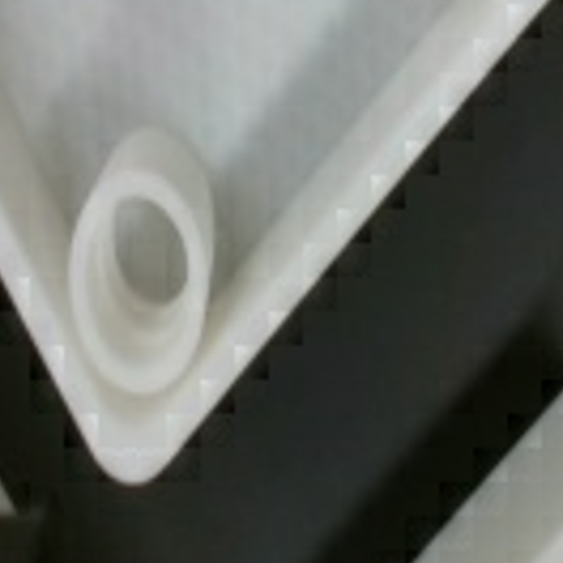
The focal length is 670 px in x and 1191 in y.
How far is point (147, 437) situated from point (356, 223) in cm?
5.9

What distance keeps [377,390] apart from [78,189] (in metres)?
0.09

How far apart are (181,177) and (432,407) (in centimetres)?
8.7

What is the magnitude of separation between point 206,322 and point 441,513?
0.08m

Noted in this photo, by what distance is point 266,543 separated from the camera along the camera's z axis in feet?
0.70

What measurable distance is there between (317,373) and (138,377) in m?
0.06

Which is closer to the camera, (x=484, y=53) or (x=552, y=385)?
(x=484, y=53)

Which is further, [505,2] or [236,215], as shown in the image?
[236,215]

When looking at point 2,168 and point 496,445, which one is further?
point 496,445

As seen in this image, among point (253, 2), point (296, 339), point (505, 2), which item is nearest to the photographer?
point (505, 2)

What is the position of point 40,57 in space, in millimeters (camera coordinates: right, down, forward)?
(-65, -34, 182)

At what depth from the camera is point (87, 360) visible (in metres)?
0.17

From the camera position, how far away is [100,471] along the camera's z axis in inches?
8.16

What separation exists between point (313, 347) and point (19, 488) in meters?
0.09

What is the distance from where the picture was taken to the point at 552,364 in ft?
0.66

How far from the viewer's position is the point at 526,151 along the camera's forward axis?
0.621 feet

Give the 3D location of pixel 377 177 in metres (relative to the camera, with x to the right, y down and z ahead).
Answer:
(0.023, -0.014, 0.157)

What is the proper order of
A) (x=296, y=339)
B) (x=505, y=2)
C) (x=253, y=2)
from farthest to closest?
(x=296, y=339) > (x=253, y=2) > (x=505, y=2)

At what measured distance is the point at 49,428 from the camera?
204mm

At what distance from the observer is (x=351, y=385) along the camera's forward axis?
7.98 inches

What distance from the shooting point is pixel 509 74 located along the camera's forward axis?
185mm

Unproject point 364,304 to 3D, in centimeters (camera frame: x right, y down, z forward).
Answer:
(2.4, 0.4, 19.8)

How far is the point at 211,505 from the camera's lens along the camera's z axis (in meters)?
0.21
